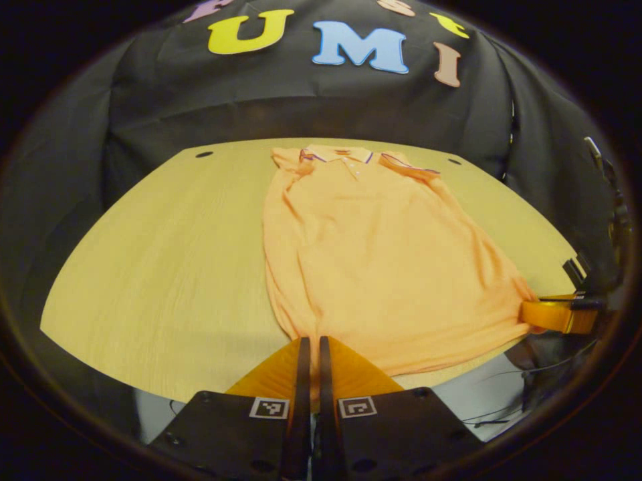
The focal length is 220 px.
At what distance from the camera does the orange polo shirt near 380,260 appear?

around 235mm

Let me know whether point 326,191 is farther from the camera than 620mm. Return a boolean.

false

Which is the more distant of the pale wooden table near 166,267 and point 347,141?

point 347,141

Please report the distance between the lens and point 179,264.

around 214mm

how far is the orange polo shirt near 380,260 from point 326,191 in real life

around 183mm

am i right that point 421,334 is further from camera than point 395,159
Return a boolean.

false

